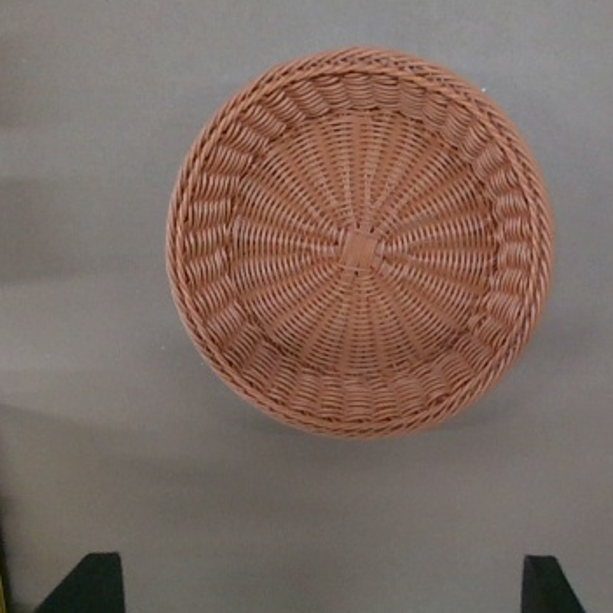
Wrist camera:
The basket at pixel 360,243 lies ahead of the gripper tips, along the gripper axis, by 0.41 m.
